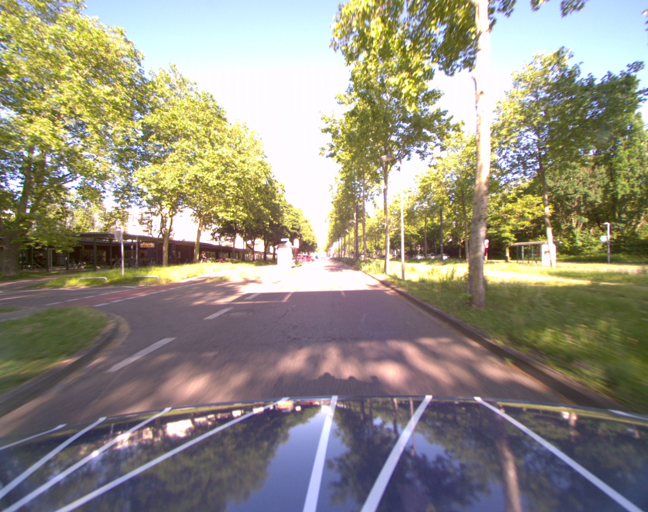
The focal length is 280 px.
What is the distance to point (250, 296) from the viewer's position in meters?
11.4

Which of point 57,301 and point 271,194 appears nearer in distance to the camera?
point 57,301

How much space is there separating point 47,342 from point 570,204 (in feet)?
155

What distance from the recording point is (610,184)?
32.7 m

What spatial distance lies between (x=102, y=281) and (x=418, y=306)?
1861 centimetres

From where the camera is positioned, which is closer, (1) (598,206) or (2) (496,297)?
(2) (496,297)

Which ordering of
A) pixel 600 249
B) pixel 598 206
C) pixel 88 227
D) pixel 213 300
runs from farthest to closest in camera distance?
pixel 88 227 → pixel 598 206 → pixel 600 249 → pixel 213 300

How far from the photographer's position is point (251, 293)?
12.2 meters

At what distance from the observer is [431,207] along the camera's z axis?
1579 inches

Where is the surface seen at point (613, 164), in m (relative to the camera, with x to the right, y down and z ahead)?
(37.58, -11.90, 34.41)

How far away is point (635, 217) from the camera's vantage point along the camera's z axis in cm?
3181

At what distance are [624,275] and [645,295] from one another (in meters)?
6.64

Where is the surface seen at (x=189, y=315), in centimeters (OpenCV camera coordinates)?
(-384, 170, 814)

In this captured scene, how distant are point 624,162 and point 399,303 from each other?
4039 cm

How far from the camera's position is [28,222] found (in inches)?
789

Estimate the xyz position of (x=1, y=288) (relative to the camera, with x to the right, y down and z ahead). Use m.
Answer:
(-19.62, 2.01, 17.78)

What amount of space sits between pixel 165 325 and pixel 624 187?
45803 millimetres

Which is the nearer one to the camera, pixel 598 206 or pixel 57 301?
pixel 57 301

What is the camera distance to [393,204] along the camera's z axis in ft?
171

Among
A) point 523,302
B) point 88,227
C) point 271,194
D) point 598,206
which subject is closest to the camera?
point 523,302

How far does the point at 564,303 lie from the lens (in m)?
6.23

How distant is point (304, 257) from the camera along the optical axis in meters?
47.2

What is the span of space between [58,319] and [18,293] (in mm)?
12744
